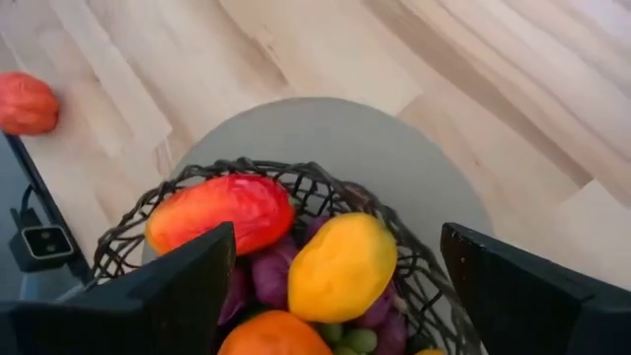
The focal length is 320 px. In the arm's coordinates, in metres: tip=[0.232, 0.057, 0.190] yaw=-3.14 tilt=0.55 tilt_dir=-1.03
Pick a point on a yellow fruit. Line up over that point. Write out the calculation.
Yellow fruit: pixel (339, 265)
Where the gripper would land: (374, 225)
Error right in the picture ≈ -0.019 m
Error up in the picture ≈ -0.023 m
Picture right, in the arm's axes = (cos(yaw), sin(yaw)) = (cos(-3.14), sin(-3.14)) = (-1.000, -0.002)
Picture up, in the arm's axes = (-sin(yaw), cos(yaw)) = (0.002, -1.000)
Move = error right × picture right + error up × picture up = -0.019 × (-1.000, -0.002) + (-0.023) × (0.002, -1.000) = (0.019, 0.023) m
Goal = tip + move = (0.232, 0.057) + (0.019, 0.023) = (0.251, 0.080) m
Distance to move = √(0.019² + 0.023²) = 0.030 m
Already lined up (within 0.02 m)? 0.030 ≥ 0.02, so no
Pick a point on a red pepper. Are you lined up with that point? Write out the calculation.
Red pepper: pixel (222, 213)
Where the gripper would land: (374, 225)
Error right in the picture ≈ -0.097 m
Error up in the picture ≈ 0.007 m
Picture right, in the arm's axes = (cos(yaw), sin(yaw)) = (cos(-3.14), sin(-3.14)) = (-1.000, -0.002)
Picture up, in the arm's axes = (-sin(yaw), cos(yaw)) = (0.002, -1.000)
Move = error right × picture right + error up × picture up = -0.097 × (-1.000, -0.002) + 0.007 × (0.002, -1.000) = (0.097, -0.007) m
Goal = tip + move = (0.232, 0.057) + (0.097, -0.007) = (0.329, 0.050) m
Distance to move = √(0.097² + (-0.007)²) = 0.097 m
Lined up (within 0.02 m)? 0.097 ≥ 0.02, so no
